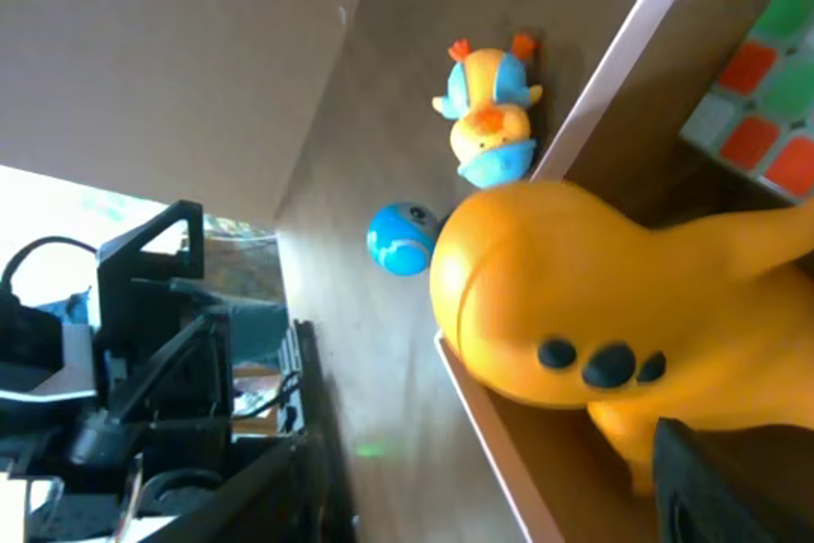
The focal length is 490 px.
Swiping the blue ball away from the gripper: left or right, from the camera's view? Left
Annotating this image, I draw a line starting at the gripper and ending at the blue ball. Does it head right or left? Left
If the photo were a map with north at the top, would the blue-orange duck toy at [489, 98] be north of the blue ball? Yes
